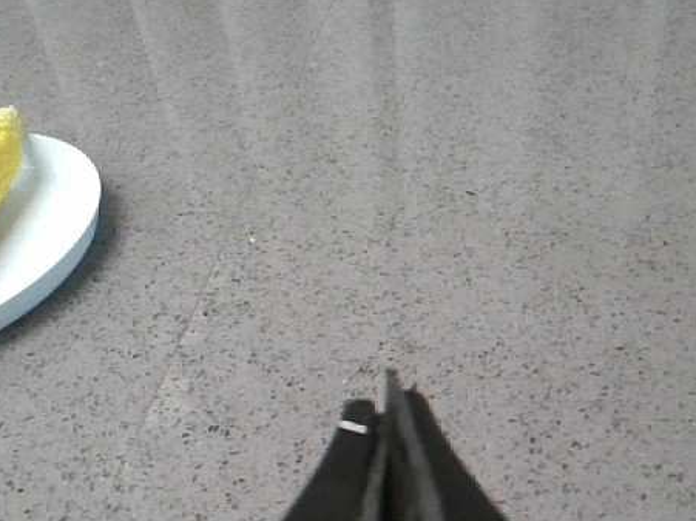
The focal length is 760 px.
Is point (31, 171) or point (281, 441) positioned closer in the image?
point (281, 441)

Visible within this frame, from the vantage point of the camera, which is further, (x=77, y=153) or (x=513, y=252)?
(x=77, y=153)

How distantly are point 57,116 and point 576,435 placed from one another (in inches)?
15.50

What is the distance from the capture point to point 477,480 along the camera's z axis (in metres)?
0.267

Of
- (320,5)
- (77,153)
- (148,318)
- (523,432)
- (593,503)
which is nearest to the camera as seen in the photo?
(593,503)

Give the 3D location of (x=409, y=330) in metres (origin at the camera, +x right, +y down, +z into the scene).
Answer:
(0.027, 0.030, 0.326)

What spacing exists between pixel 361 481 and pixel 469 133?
0.381 m

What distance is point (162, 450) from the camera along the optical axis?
0.290 metres

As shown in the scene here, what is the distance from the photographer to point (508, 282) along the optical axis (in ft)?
1.127

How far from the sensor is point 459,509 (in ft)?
0.266

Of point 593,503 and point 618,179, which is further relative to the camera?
point 618,179

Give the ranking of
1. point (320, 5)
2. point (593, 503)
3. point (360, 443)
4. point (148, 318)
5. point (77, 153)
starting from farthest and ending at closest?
1. point (320, 5)
2. point (77, 153)
3. point (148, 318)
4. point (593, 503)
5. point (360, 443)

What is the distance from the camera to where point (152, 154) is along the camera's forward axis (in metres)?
0.462

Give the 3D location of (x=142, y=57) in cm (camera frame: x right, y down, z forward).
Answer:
(-15.3, -15.2, 57.4)

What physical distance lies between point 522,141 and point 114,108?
0.269 m

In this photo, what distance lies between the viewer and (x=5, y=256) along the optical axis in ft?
1.281

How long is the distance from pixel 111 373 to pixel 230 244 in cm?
9.2

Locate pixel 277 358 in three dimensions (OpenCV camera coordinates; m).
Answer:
(-0.030, 0.041, 0.321)

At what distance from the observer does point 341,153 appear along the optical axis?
44.4cm

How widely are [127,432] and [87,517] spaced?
0.036 m

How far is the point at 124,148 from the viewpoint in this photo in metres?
0.470

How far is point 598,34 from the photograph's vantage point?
0.538m

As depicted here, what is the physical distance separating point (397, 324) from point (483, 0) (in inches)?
14.68
